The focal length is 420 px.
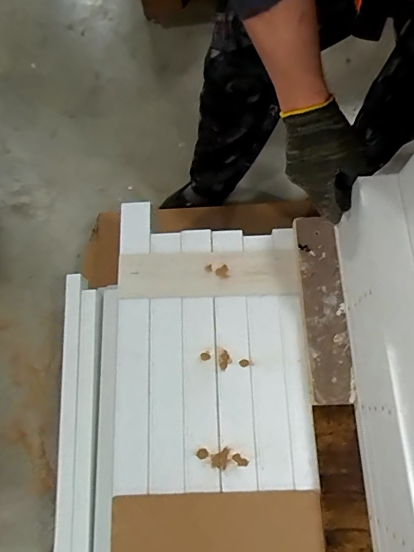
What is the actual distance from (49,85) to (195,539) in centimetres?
122.3

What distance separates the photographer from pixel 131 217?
652 millimetres

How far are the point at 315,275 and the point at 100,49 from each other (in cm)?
106.3

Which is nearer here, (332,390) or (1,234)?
(332,390)

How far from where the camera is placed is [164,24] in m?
1.262

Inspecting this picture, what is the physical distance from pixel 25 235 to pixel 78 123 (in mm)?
369

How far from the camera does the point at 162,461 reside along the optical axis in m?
0.546

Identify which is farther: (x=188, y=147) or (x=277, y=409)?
(x=188, y=147)

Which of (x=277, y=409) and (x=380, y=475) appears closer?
(x=380, y=475)

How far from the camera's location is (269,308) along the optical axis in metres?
0.598

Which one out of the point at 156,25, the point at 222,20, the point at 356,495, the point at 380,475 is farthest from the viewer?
the point at 156,25

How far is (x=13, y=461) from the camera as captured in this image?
903 mm

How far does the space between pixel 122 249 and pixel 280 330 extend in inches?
10.27

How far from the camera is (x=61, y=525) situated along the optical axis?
64.2 centimetres

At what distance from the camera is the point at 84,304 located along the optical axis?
73.7 cm

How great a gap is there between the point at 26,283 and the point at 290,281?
0.683 m

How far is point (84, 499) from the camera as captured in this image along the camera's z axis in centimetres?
63.3

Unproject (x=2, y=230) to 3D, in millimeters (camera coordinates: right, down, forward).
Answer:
(-522, -116, 1078)

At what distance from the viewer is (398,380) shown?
1.360ft

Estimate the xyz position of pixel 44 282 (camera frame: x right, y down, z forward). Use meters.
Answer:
(-0.380, 0.014, 0.984)

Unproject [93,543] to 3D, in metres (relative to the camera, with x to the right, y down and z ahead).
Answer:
(-0.165, 0.391, 0.616)

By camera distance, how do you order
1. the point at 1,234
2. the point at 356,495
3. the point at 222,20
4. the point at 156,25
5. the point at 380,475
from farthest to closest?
the point at 156,25
the point at 1,234
the point at 222,20
the point at 356,495
the point at 380,475

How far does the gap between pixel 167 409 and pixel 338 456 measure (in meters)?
0.229
